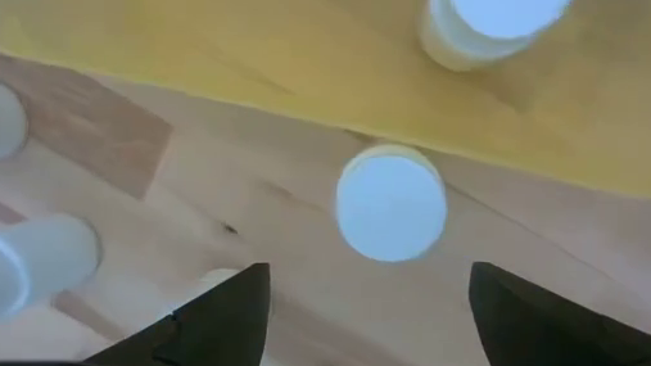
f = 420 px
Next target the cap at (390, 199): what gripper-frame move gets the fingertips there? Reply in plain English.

Relative to the jaws and in their own frame, the cap at (390, 199) is 0.3 inches right, 0.4 inches up and 1.2 inches forward.

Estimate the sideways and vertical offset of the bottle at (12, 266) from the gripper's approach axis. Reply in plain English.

The in-plane displacement from the gripper axis to the bottle at (12, 266) amounts to 5.9 inches left and 1.3 inches down.

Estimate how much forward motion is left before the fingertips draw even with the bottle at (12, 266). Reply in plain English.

The forward distance from the fingertips along the gripper's pointing direction to the bottle at (12, 266) is 2.5 inches.

